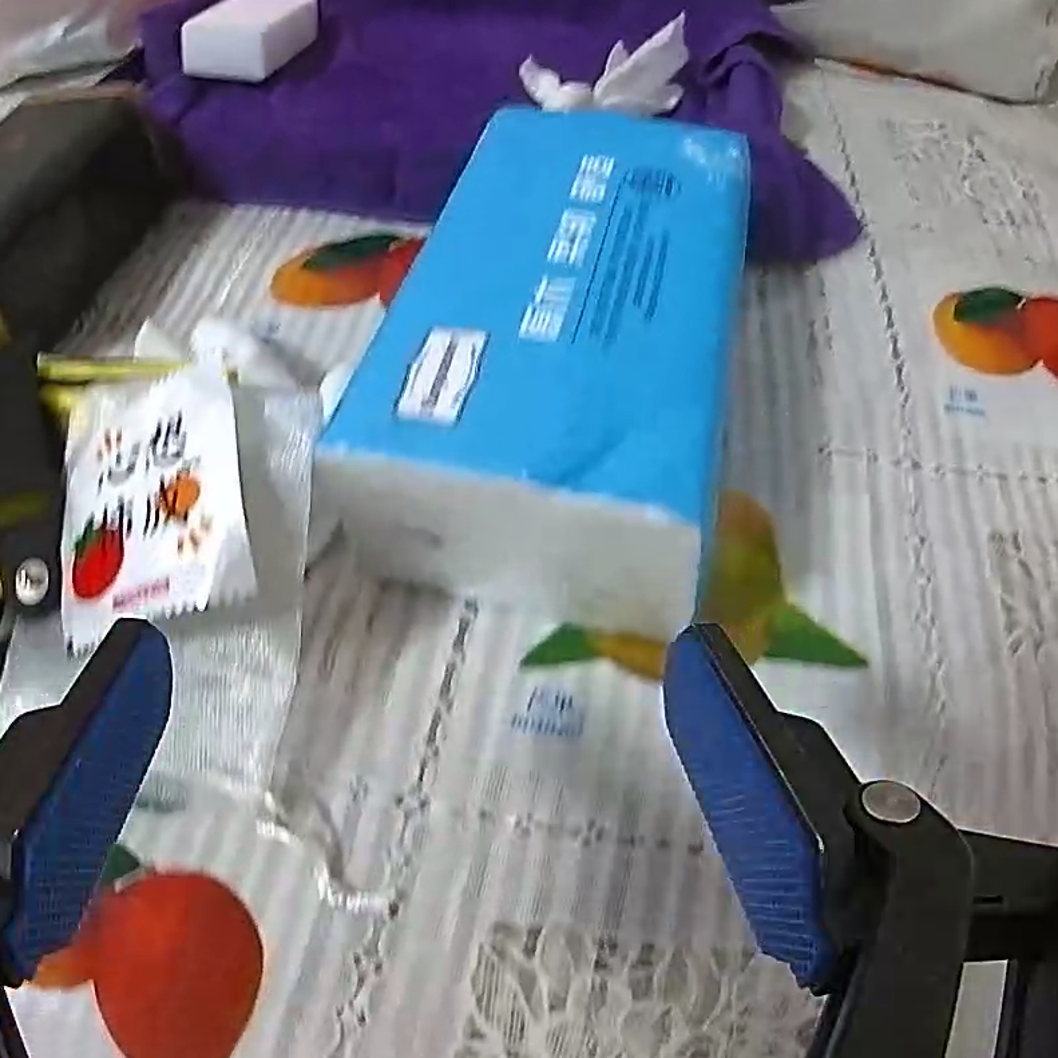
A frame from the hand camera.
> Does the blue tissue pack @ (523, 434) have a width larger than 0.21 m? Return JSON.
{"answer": false}
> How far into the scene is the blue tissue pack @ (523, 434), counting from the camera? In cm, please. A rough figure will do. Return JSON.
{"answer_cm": 17}
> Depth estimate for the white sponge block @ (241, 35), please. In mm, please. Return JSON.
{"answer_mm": 394}
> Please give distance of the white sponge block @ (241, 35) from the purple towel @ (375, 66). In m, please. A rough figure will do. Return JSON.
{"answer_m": 0.07}
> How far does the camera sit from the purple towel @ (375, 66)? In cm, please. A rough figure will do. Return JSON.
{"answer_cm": 42}
